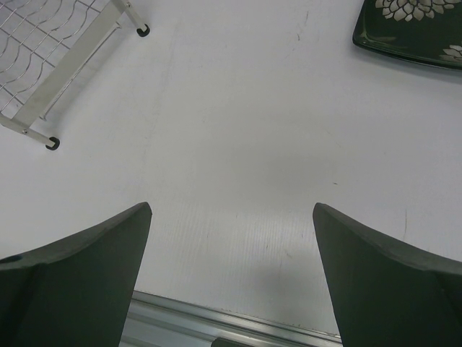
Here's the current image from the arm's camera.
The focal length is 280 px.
What's the depth to the white bloom @ (x=408, y=11) in centimeters? 39.5
Which way must you shift to be aligned with the teal plate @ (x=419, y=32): left or right? right
distance camera the teal plate
Measure in centimeters. 38.2
